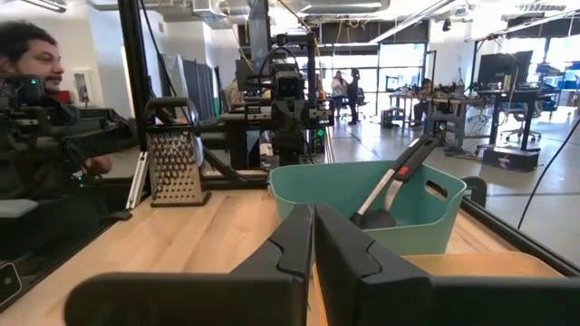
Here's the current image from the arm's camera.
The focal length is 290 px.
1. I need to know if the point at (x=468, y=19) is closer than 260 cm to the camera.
No
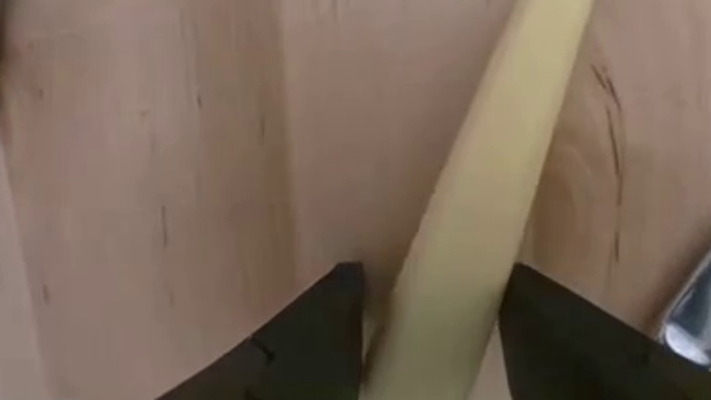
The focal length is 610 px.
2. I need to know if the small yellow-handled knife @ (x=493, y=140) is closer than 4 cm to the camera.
No
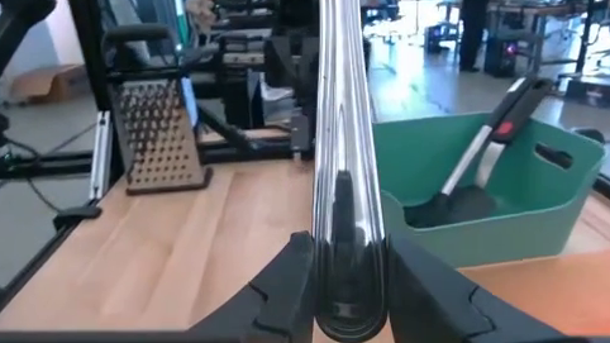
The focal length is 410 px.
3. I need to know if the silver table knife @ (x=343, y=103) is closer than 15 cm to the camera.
Yes
